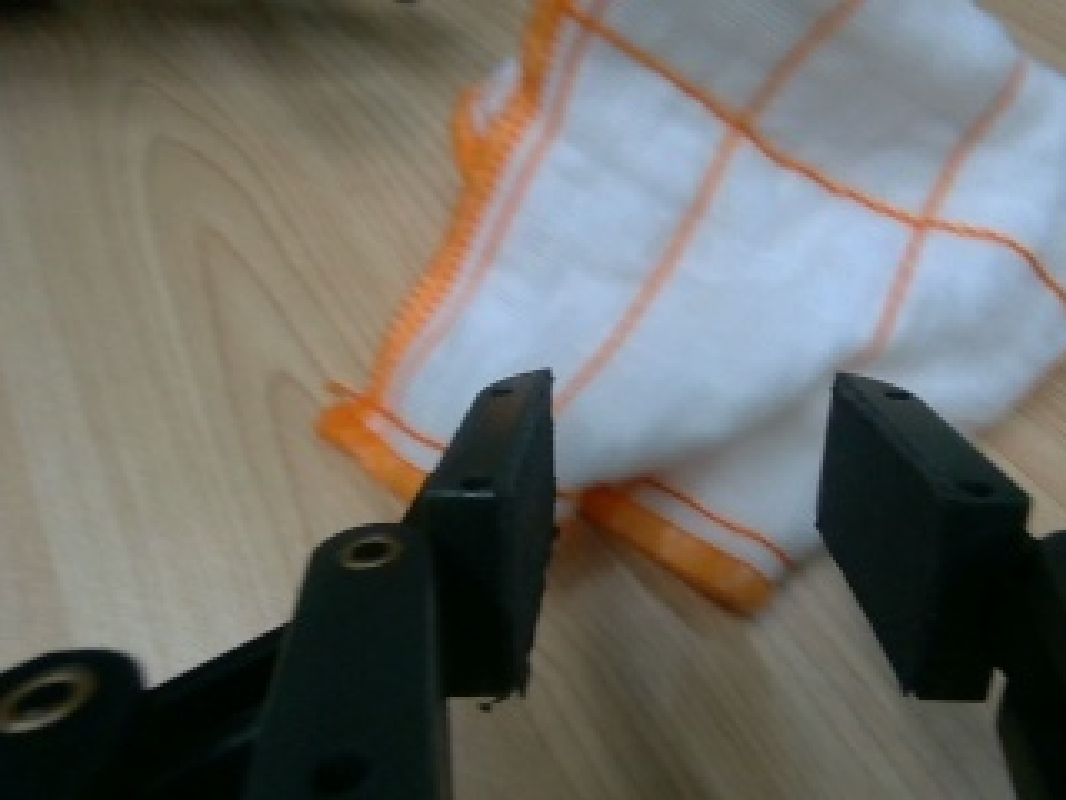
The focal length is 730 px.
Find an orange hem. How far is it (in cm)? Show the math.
Location: (711, 571)
Opposite edges: (583, 498), (765, 601)
Size in pixels = sqrt((765 - 583)^2 + (601 - 498)^2) = 209 px
Real size: about 3.7 cm
Depth = focal length * real size / size in pixels = 730 * 3.7 / 209 = 12.9 cm
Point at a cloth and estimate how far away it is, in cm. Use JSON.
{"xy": [797, 191], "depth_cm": 14.4}
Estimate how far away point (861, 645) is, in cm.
12.7
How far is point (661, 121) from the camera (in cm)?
14.0
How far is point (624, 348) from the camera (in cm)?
13.2
